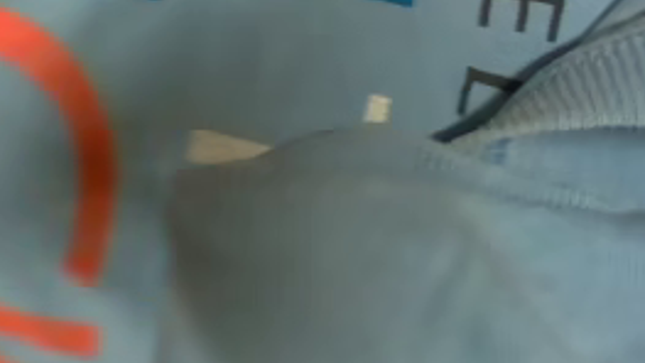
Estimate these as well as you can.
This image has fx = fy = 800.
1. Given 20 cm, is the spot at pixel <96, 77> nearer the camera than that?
Yep
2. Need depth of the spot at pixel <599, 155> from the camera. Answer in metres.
That's 0.151 m.
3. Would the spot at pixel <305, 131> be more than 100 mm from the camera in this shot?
Yep
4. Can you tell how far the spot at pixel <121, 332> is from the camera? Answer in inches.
It's about 5.7 in away.
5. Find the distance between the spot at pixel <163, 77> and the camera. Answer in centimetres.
Around 13.6 cm.
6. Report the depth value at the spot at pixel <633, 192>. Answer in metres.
Roughly 0.153 m.
